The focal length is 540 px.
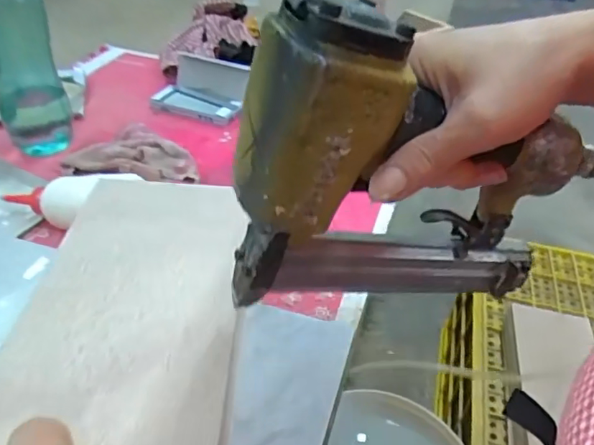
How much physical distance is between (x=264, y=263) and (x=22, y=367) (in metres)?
0.14

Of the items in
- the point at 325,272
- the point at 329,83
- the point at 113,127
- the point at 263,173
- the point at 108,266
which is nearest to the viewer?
the point at 329,83

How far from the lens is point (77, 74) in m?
0.82

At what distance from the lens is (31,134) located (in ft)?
2.21

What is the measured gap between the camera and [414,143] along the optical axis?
253mm

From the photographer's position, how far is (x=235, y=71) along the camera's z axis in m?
0.77

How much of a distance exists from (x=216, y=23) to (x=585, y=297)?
0.88 meters

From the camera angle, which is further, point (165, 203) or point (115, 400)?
point (165, 203)

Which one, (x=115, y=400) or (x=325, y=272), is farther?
(x=325, y=272)

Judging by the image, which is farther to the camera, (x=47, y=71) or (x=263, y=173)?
(x=47, y=71)

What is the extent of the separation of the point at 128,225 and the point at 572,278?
39.69 inches

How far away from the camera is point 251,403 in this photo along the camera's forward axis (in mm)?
378

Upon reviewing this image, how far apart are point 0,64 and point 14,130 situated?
81mm

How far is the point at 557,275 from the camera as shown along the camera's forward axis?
3.659 ft

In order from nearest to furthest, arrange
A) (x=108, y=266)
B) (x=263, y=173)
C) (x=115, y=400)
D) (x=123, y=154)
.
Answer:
(x=263, y=173) < (x=115, y=400) < (x=108, y=266) < (x=123, y=154)

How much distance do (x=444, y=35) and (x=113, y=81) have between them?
2.208 feet

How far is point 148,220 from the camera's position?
38.6 centimetres

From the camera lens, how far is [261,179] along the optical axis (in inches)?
9.40

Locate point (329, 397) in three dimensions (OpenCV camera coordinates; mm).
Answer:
(23, 126, 386)

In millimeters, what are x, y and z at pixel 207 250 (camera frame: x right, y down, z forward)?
(-61, 19, 367)

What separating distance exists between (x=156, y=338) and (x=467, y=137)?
0.20m

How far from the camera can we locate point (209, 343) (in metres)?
0.30

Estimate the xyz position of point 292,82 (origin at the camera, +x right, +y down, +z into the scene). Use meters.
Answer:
(-0.002, -0.055, 0.210)
